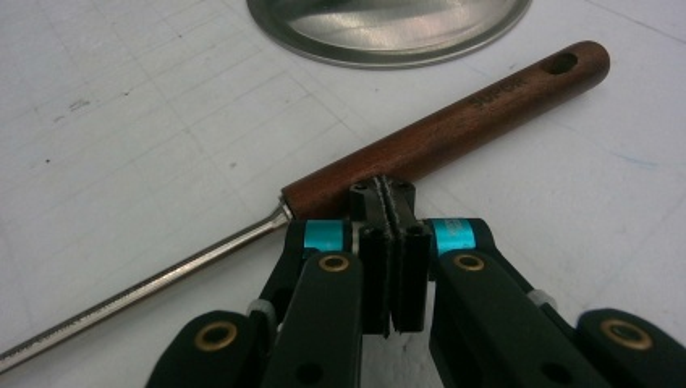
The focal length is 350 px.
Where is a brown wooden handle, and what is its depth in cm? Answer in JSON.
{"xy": [434, 141], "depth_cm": 11.3}
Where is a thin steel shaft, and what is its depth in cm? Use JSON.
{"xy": [165, 278], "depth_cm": 10.9}
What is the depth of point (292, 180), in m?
0.125
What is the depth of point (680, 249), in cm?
10.2
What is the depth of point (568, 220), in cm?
10.9
